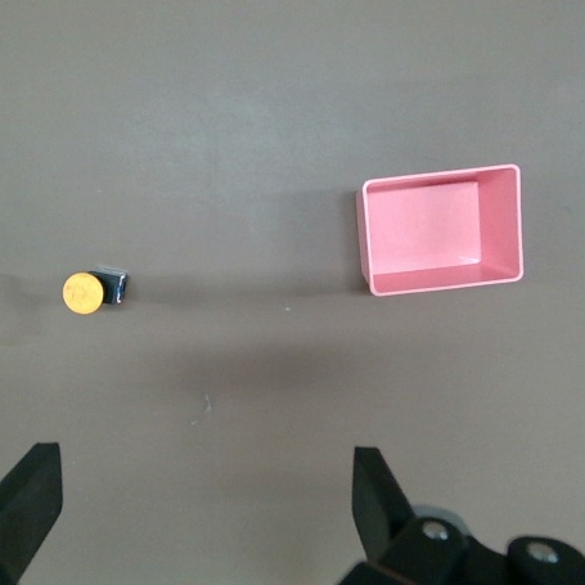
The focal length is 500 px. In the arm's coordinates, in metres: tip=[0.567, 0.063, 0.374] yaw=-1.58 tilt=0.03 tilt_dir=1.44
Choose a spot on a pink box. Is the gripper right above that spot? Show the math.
Pink box: pixel (442, 230)
Where the gripper would land: (241, 293)
Error right in the picture ≈ 0.215 m
Error up in the picture ≈ 0.065 m
Picture right, in the arm's axes = (cos(yaw), sin(yaw)) = (cos(-1.58), sin(-1.58)) = (-0.009, -1.000)
Picture up, in the arm's axes = (-sin(yaw), cos(yaw)) = (1.000, -0.009)
Move = error right × picture right + error up × picture up = 0.215 × (-0.009, -1.000) + 0.065 × (1.000, -0.009) = (0.063, -0.216) m
Goal = tip + move = (0.567, 0.063) + (0.063, -0.216) = (0.630, -0.153) m
Length of the move = √(0.063² + (-0.216)²) = 0.225 m
Lined up (within 0.02 m)? 0.225 ≥ 0.02, so no
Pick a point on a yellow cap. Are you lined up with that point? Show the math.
Yellow cap: pixel (82, 292)
Where the gripper would land: (241, 293)
Error right in the picture ≈ -0.145 m
Error up in the picture ≈ 0.015 m
Picture right, in the arm's axes = (cos(yaw), sin(yaw)) = (cos(-1.58), sin(-1.58)) = (-0.009, -1.000)
Picture up, in the arm's axes = (-sin(yaw), cos(yaw)) = (1.000, -0.009)
Move = error right × picture right + error up × picture up = -0.145 × (-0.009, -1.000) + 0.015 × (1.000, -0.009) = (0.016, 0.145) m
Goal = tip + move = (0.567, 0.063) + (0.016, 0.145) = (0.583, 0.208) m
Length of the move = √(0.016² + 0.145²) = 0.146 m
Lined up (within 0.02 m)? 0.146 ≥ 0.02, so no
